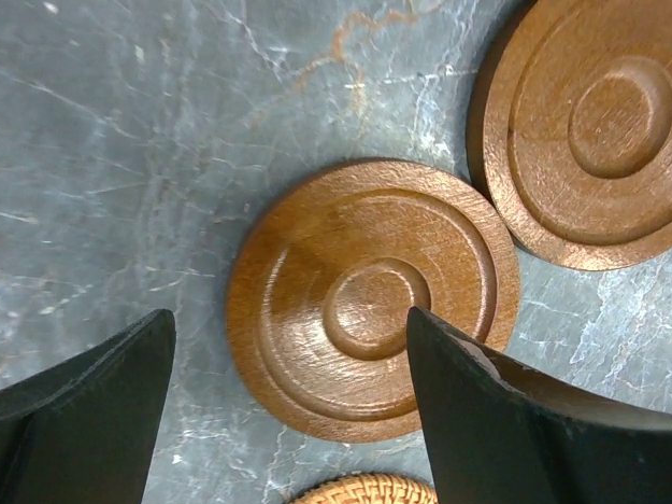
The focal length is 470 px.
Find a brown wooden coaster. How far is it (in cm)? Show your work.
Position in the image: (383, 241)
Edge pixels: (258, 399), (477, 193)
Size in pixels = √((477 − 258)² + (399 − 193)²) = 301 px
Actual size ≈ 10.8 cm
Depth = focal length × actual size ÷ size in pixels = 470 × 10.8 ÷ 301 = 16.9 cm
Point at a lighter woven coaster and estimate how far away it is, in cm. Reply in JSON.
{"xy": [371, 494], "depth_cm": 20.1}
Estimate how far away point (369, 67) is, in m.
0.153
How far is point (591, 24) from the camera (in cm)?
15.1
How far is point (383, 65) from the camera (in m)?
0.154
